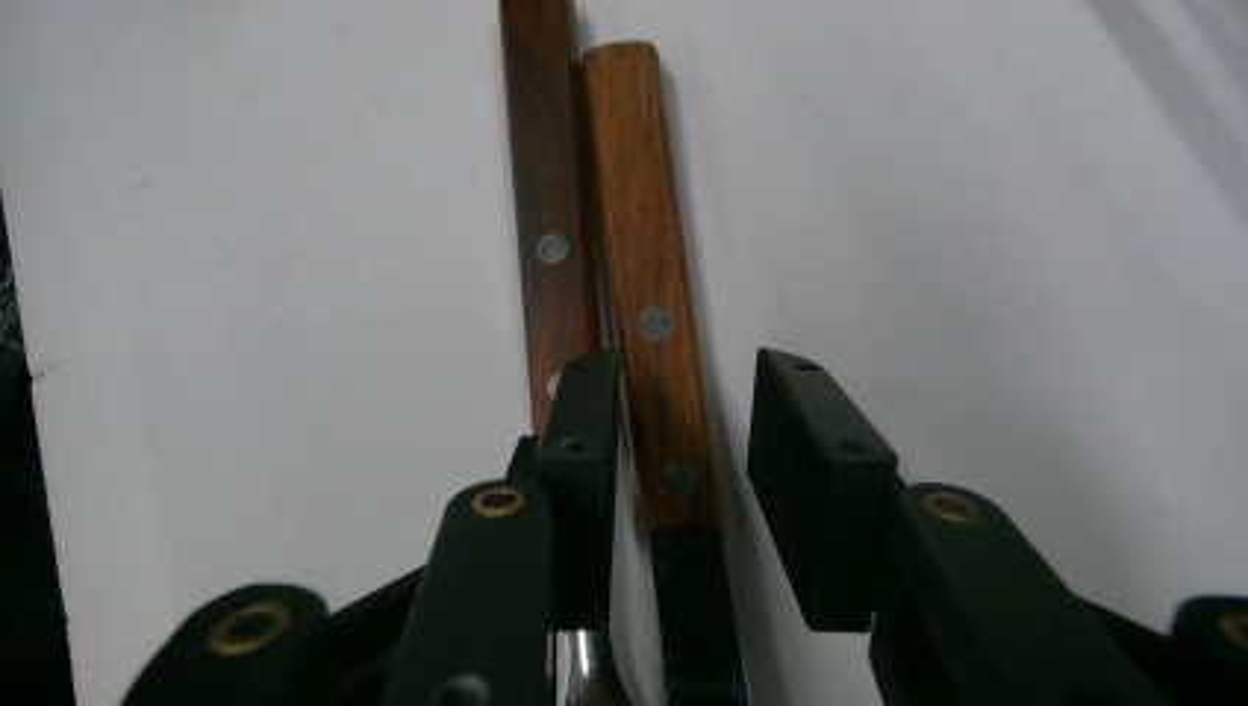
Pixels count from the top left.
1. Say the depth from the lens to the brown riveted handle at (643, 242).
10.1 cm
